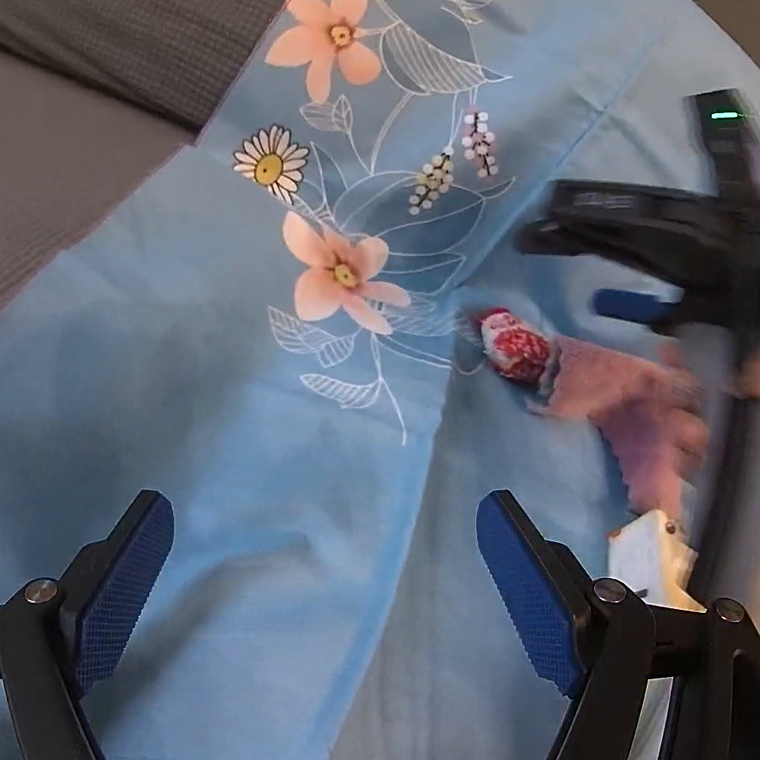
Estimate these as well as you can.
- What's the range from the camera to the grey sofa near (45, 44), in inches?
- Roughly 11.2 in.
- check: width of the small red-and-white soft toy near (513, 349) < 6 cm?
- Yes.
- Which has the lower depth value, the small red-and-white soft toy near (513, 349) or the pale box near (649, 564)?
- Should be the pale box.
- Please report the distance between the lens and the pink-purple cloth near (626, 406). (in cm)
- The camera is 30.8 cm from the pink-purple cloth near (626, 406).
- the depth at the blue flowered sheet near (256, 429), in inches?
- I'd say 9.1 in.
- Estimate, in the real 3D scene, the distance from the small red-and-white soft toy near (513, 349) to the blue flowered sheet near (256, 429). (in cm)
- 18.0 cm or so.
